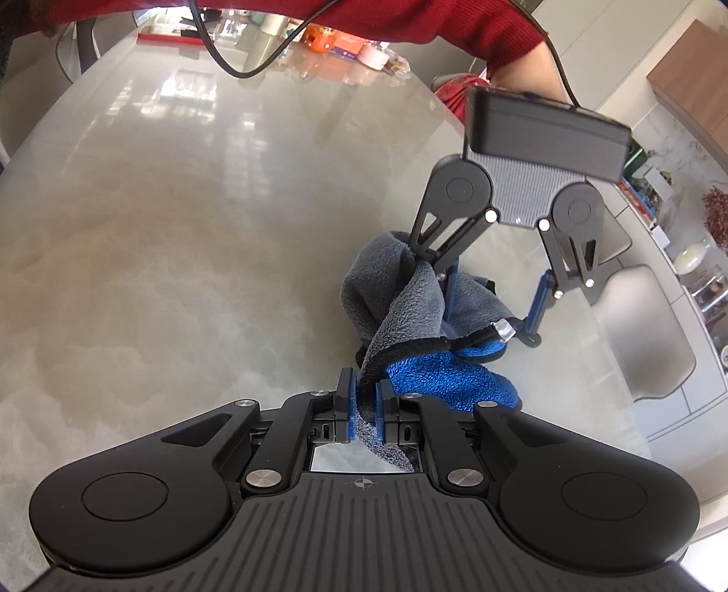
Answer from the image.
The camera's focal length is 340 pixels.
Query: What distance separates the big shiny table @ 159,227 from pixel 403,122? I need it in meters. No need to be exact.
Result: 0.54 meters
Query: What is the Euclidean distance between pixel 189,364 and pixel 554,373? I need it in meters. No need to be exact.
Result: 0.40 meters
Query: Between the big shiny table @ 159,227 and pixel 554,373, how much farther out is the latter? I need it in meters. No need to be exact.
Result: 0.16 meters
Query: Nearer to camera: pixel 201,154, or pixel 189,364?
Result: pixel 189,364
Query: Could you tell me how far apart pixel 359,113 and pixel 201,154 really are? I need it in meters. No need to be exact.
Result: 0.33 meters
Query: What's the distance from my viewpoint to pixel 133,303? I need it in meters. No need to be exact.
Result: 0.18 meters
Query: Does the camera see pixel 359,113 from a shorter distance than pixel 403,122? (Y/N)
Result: Y
